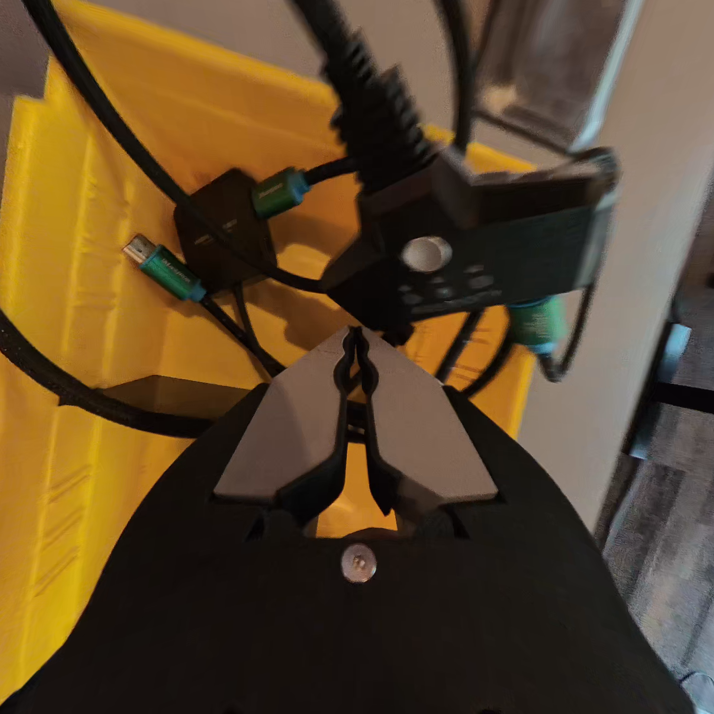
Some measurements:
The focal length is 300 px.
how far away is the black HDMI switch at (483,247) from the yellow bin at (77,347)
173mm
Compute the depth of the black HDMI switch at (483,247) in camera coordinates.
89mm
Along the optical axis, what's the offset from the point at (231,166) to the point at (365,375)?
-60mm
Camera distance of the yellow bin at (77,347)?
136mm
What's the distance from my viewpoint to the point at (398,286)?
106mm
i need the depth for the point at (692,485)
1335mm
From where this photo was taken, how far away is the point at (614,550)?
1305mm
